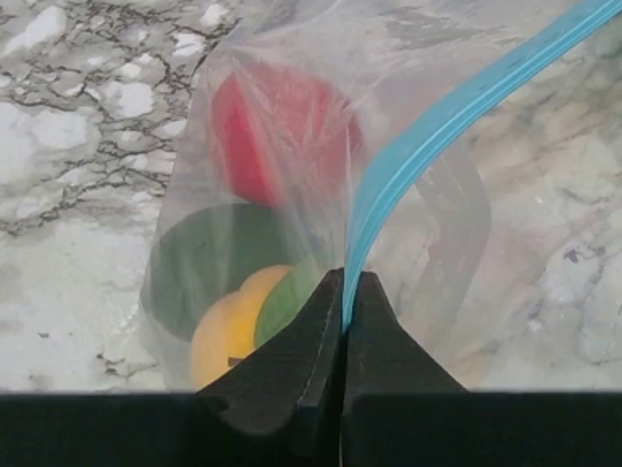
Can you tell me whether the spot at 273,353 or the spot at 475,207 is closer to the camera? The spot at 273,353.
How far is the spot at 475,207 to the spot at 201,233? 155 mm.
Say the depth of the spot at 0,251. 371 mm.
Estimate how far from the lens the spot at 175,212 is. 366 mm.
Tell me how far into the scene the spot at 201,233 sits, measured from the camera. 360 mm.
Which is farther from the spot the photo was taken from, the spot at 28,244 or the spot at 270,385? The spot at 28,244.
Please compute the straight-line distance between the spot at 175,212 and the spot at 28,244. 83 mm.
